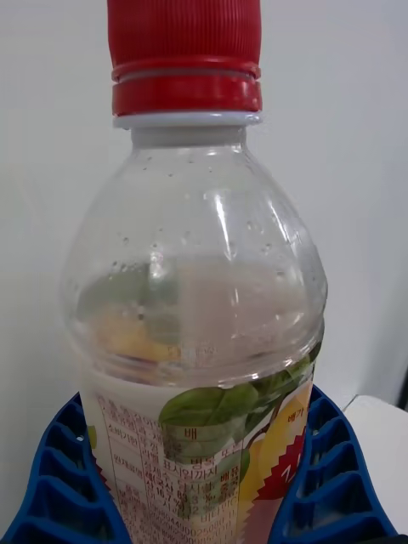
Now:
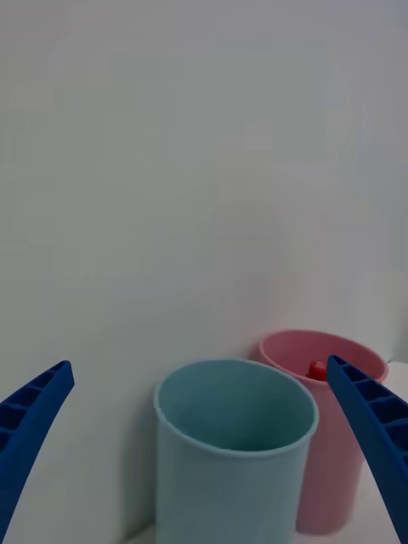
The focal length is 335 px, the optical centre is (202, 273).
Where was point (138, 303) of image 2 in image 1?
out of view
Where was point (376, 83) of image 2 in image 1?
[374, 21]
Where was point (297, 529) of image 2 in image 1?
out of view
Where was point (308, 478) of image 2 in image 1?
out of view
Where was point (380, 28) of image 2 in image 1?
out of view
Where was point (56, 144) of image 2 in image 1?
out of view
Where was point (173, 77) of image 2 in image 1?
out of view
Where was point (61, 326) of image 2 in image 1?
out of view
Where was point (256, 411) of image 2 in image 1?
out of view
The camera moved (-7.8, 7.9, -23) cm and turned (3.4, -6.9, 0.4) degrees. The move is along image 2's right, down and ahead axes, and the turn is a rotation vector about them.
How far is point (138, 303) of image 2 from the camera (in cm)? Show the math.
Same point in image 1: out of view, so can't triangulate
Estimated depth ~ 35.5 cm
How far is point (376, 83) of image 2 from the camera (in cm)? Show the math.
Same point in image 1: (374, 21)
Lens distortion: small
Corrected for the turn = (374, 21) rotated by (-3.4, 6.9, -0.4) degrees = (418, 33)
Parallax in y = 33 - 83 = -50 px
Pixels from centre = 33 - 273 = -240 px
Depth = (focal length * move down - pixels from centre * move ahead) / parallax = (335 * 7.9 - (-240) * (-23)) / (-50) = (2646.5 - 5520) / (-50) = -2873.5 / (-50) = 57.5 cm
